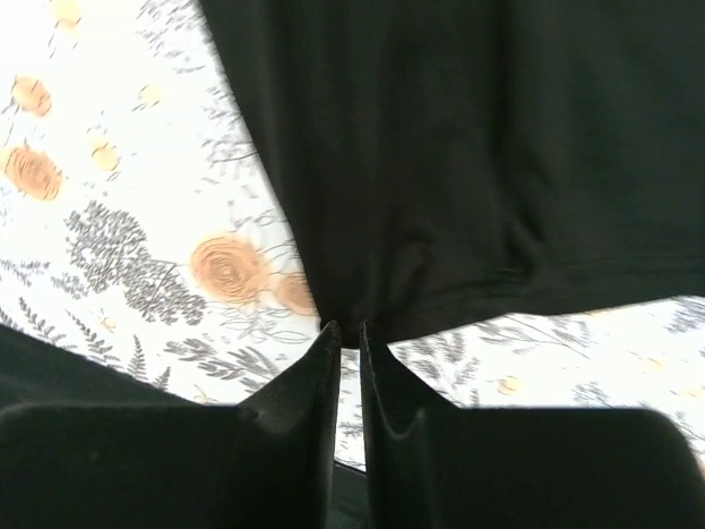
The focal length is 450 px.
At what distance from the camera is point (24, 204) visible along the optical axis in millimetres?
228

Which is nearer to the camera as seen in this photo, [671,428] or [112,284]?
[671,428]

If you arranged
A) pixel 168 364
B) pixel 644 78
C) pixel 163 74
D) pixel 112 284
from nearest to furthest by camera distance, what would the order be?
pixel 644 78
pixel 163 74
pixel 112 284
pixel 168 364

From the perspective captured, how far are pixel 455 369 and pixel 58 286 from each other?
22.9cm

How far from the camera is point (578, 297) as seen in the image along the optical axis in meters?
0.20

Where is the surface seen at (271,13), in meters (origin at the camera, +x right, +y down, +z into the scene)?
(-0.029, -0.090, 0.159)

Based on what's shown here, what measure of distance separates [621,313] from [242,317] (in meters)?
0.19

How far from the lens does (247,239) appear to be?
21.7cm

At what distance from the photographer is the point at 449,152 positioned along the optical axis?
179 millimetres

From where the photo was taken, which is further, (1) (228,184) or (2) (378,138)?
(1) (228,184)

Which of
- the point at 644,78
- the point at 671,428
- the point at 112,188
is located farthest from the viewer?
the point at 112,188

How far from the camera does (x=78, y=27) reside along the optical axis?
0.18 meters

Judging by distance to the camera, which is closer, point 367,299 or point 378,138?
point 378,138

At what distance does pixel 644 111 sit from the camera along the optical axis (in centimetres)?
16.5

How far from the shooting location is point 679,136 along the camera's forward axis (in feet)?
0.55

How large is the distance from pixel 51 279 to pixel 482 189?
238 mm

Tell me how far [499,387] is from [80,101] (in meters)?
0.25

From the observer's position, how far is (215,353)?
25.9 cm

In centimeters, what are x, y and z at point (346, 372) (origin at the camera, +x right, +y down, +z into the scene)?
(-0.3, 6.0, 24.9)

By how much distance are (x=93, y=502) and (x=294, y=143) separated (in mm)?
162

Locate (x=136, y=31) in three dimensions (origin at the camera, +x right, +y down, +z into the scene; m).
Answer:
(-0.087, -0.093, 0.178)

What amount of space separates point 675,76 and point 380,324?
15.1 cm

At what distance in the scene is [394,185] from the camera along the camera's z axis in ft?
0.60
